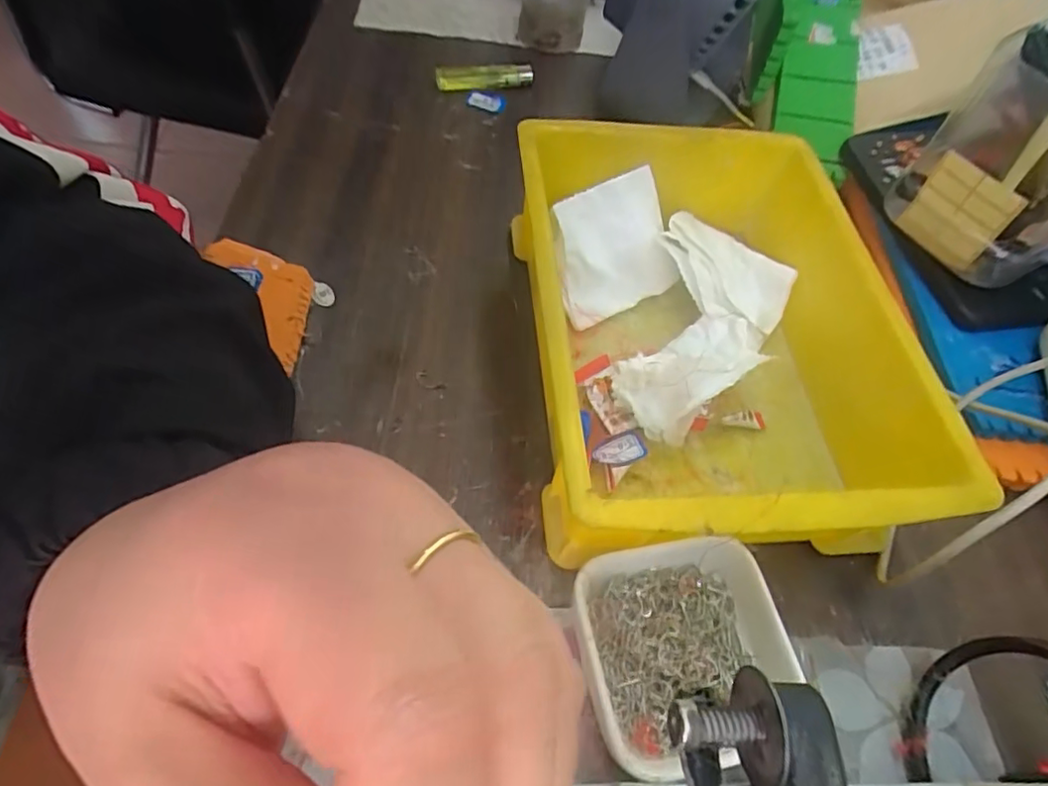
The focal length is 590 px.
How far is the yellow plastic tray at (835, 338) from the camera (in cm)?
30.7
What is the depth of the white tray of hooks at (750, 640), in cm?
24.5
